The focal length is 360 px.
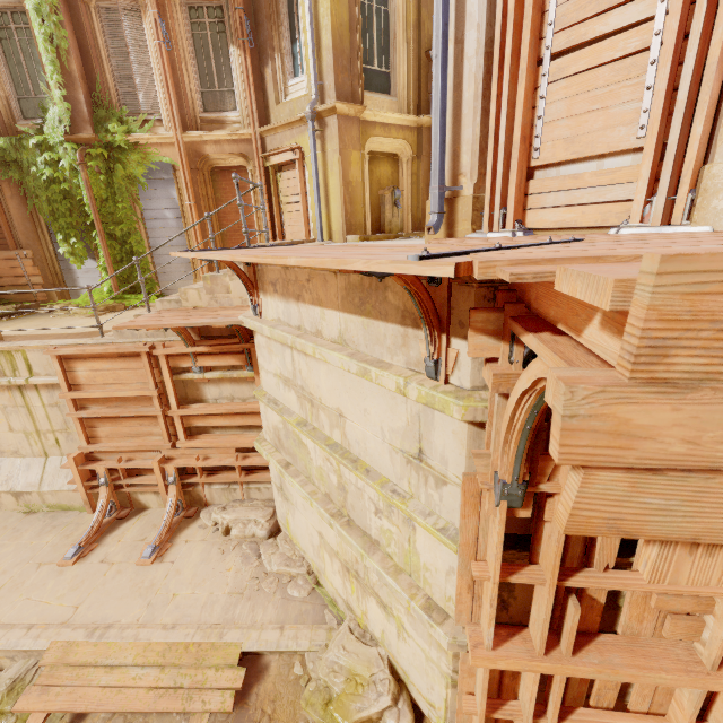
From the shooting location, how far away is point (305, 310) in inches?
162

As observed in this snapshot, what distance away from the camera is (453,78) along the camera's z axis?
404 centimetres

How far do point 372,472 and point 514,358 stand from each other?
221 cm

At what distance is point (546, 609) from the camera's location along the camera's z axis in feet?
8.50

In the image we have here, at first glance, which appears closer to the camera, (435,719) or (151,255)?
(435,719)

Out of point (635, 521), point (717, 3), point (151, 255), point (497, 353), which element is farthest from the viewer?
point (151, 255)

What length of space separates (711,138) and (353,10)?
924 cm

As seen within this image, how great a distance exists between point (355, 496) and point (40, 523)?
7.45m

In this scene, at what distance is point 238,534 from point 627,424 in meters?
7.29

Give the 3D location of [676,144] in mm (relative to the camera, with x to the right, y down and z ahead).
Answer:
(2412, -1667, 2771)

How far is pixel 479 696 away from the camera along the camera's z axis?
307cm

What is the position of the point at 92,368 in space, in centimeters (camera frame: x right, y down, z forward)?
(-512, 14, 686)

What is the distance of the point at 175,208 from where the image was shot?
1131 centimetres

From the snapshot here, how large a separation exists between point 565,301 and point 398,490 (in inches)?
99.9

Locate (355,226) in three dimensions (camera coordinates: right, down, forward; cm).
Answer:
(-17, -365, 977)

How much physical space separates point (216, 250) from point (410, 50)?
30.2 ft

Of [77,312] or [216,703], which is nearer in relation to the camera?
[216,703]

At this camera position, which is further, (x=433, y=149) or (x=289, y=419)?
(x=289, y=419)

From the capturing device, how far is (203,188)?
11.0 meters

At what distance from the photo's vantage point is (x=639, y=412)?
2.26 ft

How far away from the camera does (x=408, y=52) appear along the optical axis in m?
9.64

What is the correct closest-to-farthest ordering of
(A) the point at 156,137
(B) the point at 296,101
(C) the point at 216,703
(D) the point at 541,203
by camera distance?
(D) the point at 541,203, (C) the point at 216,703, (B) the point at 296,101, (A) the point at 156,137

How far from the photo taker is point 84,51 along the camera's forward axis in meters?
9.75
